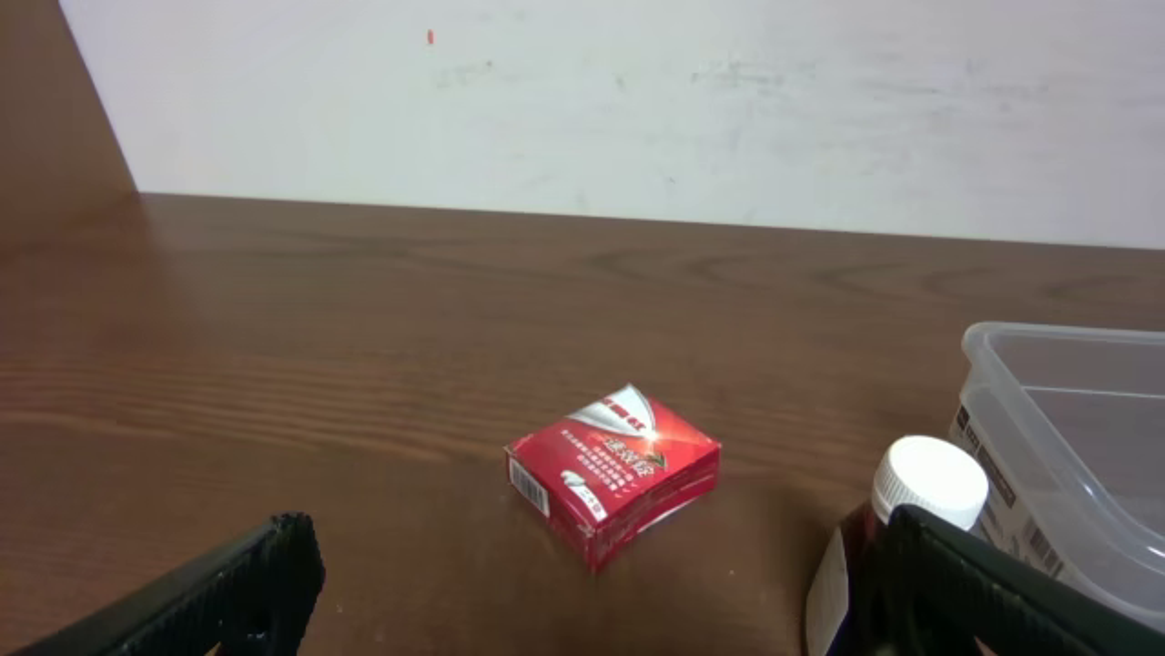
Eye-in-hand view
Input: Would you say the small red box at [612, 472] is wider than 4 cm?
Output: Yes.
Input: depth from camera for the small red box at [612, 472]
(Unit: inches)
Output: 10.9 in or so.
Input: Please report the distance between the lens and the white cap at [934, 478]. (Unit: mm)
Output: 182 mm, roughly.
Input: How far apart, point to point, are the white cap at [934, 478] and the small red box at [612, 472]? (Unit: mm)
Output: Looks like 137 mm.
